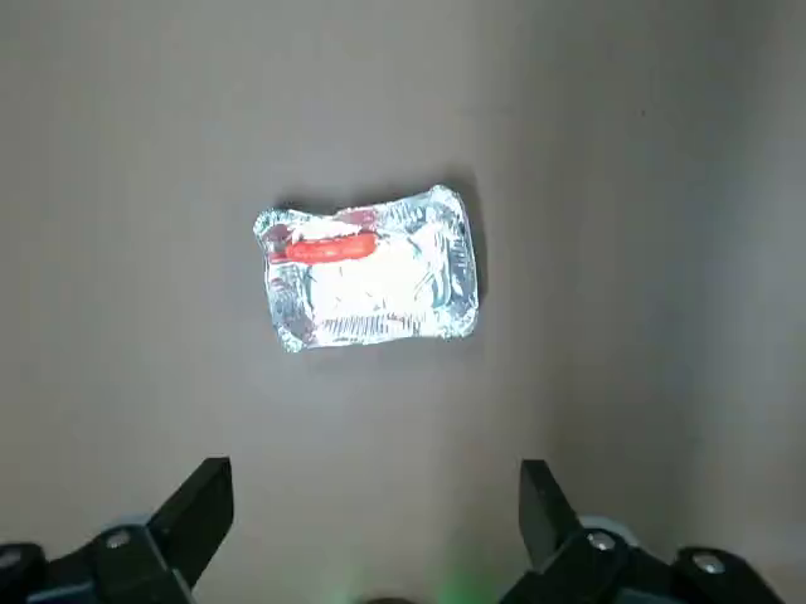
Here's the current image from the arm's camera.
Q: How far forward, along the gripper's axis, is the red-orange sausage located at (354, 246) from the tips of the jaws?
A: 37.9 cm
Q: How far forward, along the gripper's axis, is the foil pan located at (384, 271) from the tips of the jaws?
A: 38.6 cm
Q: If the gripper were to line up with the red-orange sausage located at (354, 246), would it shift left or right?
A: left
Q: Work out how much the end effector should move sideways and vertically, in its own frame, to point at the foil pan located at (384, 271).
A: left by 2.1 cm and up by 4.3 cm
